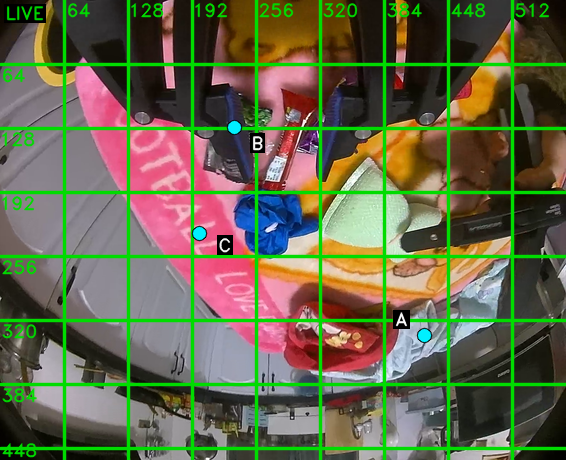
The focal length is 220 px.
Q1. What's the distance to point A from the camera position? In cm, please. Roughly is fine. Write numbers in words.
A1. Thirty-five centimetres.

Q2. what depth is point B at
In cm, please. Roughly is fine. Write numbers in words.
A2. Eight centimetres.

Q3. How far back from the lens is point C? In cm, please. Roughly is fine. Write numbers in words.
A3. Twenty-five centimetres.

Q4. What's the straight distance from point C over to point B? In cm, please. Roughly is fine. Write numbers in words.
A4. Nineteen centimetres.

